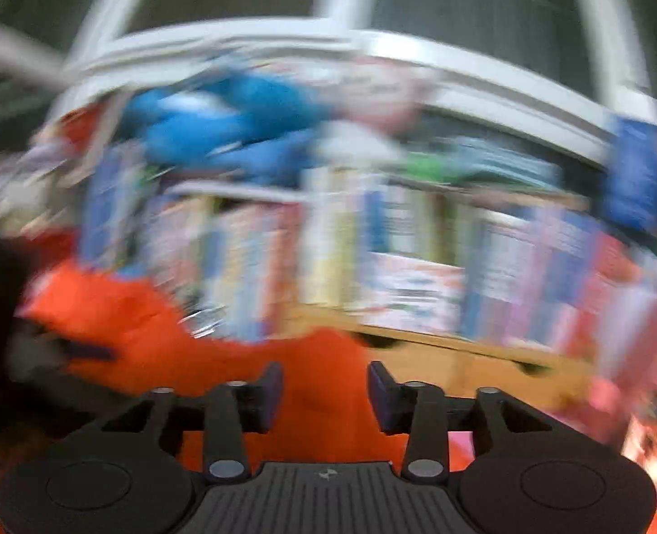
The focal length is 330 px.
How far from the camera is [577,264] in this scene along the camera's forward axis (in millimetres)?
429

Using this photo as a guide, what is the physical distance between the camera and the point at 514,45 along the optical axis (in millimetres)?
636

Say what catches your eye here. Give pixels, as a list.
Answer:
- orange garment (149, 340)

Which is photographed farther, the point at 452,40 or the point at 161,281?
the point at 452,40

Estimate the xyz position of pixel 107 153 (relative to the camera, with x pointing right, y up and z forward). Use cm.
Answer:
(-35.9, 19.1, 44.5)

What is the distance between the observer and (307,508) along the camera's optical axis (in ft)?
0.141

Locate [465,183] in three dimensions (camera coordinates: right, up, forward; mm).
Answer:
(213, 133, 488)

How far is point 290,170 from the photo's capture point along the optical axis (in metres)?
0.491

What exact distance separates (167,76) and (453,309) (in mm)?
775

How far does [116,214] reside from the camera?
460 mm

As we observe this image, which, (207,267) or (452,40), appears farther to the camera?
(452,40)

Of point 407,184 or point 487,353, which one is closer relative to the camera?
point 487,353

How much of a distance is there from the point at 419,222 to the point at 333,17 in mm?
473

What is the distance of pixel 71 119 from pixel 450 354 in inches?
30.08

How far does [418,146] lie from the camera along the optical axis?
0.554 m

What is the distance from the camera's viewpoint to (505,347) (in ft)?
1.405

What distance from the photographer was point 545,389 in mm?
397

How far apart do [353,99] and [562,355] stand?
0.537 meters
